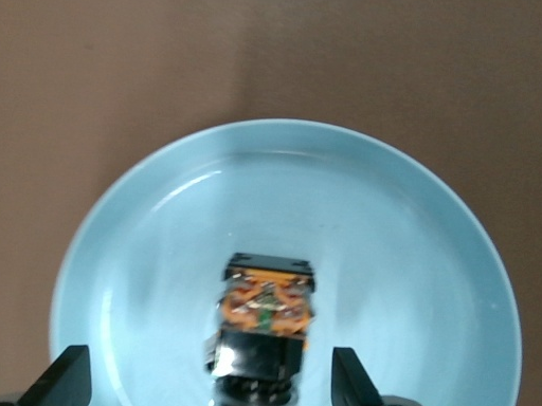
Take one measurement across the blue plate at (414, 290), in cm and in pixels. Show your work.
Real size ≈ 18.1 cm
Opposite edges: (55, 291), (511, 291)
Size in the image = 511 - 55 = 456 px
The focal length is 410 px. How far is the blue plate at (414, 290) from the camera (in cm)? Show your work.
Distance from the camera = focal length * real size / size in the image = 410 * 18.1 / 456 = 16.3 cm
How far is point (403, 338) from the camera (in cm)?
17.2
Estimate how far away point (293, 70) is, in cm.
17.4
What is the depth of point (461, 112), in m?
0.17
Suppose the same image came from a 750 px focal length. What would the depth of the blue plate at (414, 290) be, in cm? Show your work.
Distance from the camera = focal length * real size / size in the image = 750 * 18.1 / 456 = 29.8 cm
